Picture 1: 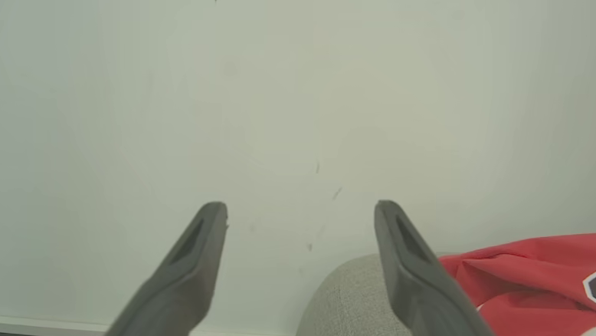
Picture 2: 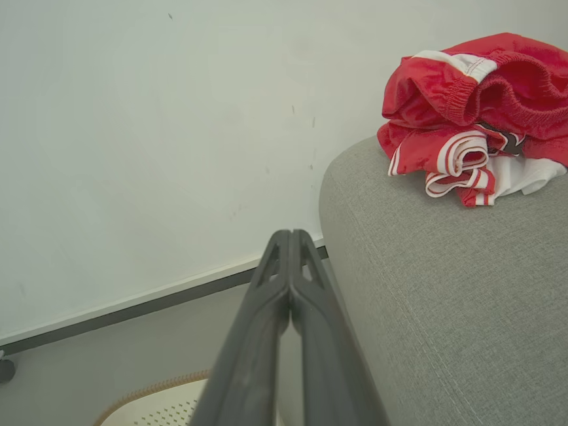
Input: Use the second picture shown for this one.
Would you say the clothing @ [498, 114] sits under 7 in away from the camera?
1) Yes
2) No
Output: 2)
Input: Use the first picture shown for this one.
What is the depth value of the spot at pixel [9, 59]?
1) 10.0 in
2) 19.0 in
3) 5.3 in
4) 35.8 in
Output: 2)
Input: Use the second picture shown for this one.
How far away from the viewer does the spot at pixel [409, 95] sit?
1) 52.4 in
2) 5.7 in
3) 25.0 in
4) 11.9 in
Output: 4)
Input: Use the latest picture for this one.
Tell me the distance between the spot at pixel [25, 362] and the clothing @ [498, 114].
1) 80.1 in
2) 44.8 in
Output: 2)
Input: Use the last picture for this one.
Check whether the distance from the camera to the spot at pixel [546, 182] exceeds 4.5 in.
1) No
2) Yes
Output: 2)
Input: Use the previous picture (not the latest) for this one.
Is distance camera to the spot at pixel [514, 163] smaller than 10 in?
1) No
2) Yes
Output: 1)
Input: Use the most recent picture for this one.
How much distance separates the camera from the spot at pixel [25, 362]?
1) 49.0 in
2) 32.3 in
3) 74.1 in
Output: 2)
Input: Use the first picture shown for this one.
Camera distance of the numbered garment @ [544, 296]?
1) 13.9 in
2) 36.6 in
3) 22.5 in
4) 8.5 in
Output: 4)
